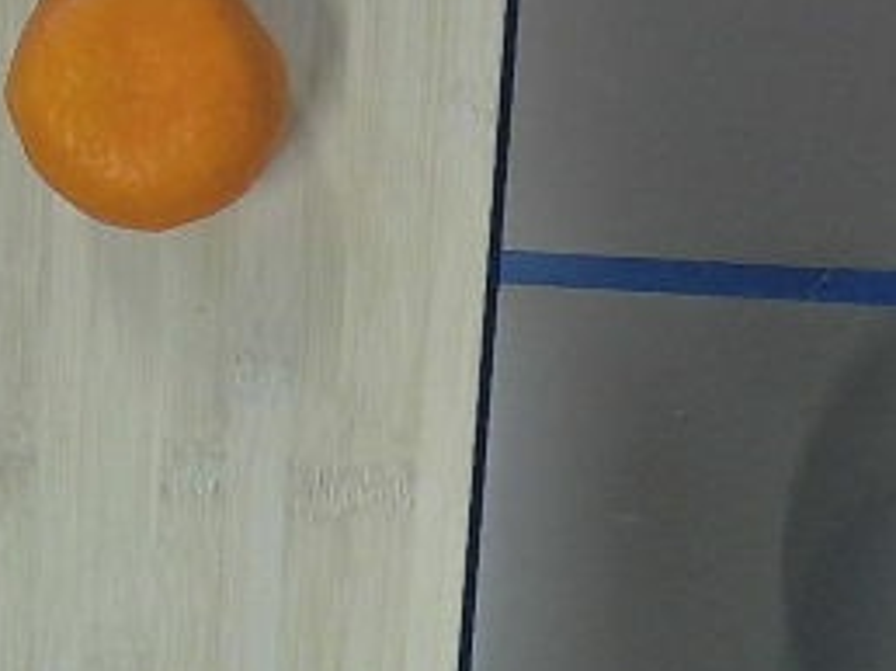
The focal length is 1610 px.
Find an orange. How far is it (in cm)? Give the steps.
Pixel: (144, 95)
Opposite edges: (37, 164), (253, 13)
Size in the image = √((253 - 37)² + (164 - 13)²) = 264 px
Physical size ≈ 6.7 cm
Distance = focal length · physical size / size in the image = 1610 · 6.7 / 264 = 40.9 cm
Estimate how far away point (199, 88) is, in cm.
40.0
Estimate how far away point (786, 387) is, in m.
0.484
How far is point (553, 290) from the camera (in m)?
0.481
